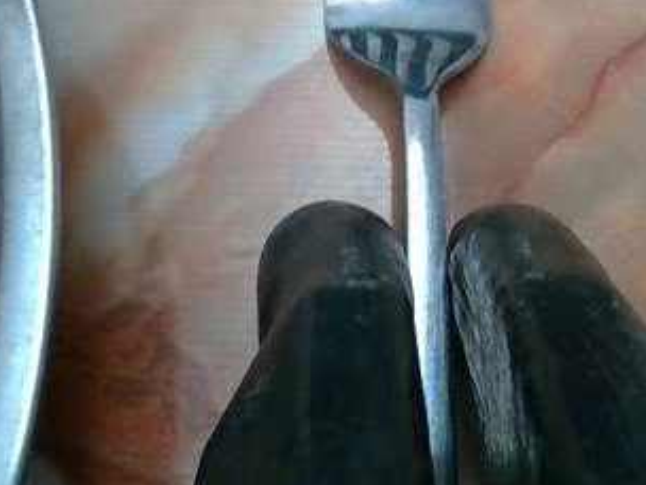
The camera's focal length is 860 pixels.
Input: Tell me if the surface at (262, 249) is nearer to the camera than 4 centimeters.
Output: No.
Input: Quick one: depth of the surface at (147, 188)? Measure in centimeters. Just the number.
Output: 10.8
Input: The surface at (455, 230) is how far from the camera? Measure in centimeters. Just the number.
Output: 10.2
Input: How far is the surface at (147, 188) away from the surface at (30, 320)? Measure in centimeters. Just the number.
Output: 4.1
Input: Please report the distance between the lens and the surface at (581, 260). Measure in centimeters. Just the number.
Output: 8.3
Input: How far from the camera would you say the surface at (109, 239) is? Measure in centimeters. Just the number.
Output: 10.5
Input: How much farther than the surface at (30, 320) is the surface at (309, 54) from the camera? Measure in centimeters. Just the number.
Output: 4.5
